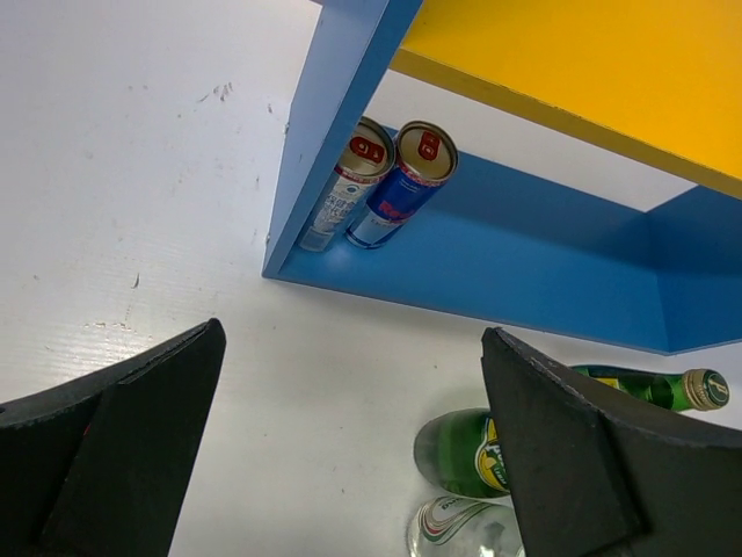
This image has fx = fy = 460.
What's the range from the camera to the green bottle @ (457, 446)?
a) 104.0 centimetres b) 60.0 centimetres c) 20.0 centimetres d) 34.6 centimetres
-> d)
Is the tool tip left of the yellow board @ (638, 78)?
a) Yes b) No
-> a)
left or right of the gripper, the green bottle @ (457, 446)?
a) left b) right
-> b)
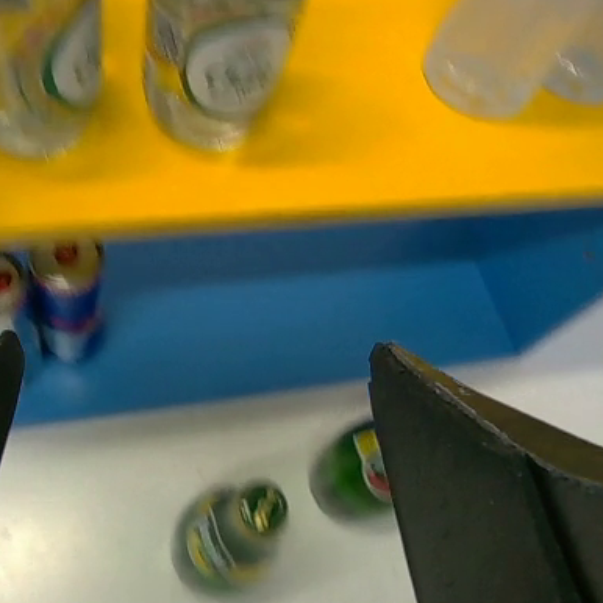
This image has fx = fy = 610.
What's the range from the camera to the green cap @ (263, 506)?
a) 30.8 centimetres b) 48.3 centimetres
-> a)
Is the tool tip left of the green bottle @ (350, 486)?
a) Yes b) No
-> a)
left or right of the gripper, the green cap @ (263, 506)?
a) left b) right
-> b)
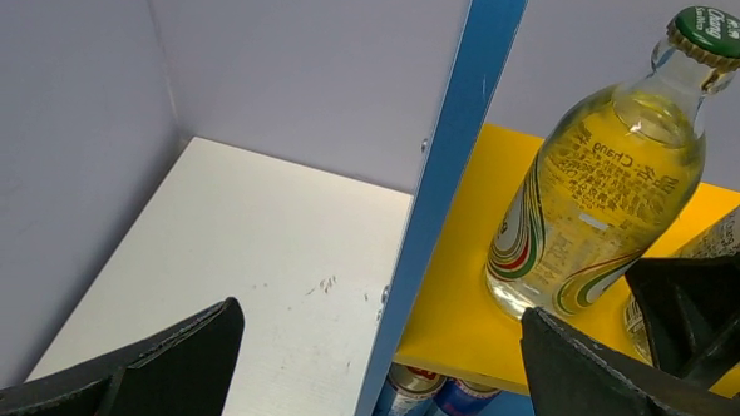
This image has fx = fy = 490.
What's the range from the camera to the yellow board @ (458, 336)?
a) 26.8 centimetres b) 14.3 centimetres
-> a)
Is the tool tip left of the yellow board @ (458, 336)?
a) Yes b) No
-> a)
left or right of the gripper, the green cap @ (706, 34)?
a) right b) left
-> a)
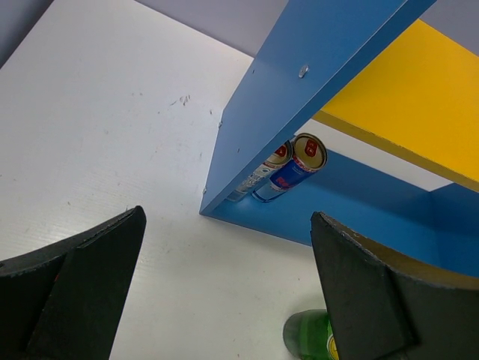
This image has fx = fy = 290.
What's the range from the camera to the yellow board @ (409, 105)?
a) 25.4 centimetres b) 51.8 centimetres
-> a)
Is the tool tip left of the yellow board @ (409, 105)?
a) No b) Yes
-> b)
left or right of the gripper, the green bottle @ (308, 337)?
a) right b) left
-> a)
